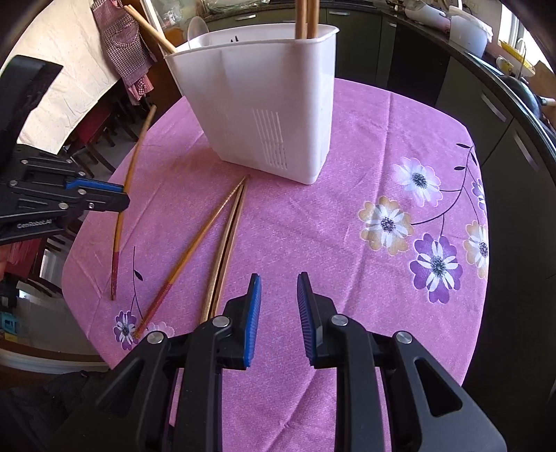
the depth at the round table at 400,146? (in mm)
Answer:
241 millimetres
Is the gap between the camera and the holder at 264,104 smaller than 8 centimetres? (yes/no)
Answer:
No
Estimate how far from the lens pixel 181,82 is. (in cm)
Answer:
15.0 centimetres
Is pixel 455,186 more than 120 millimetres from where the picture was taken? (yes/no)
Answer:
Yes
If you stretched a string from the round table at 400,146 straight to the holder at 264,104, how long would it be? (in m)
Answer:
0.202 metres
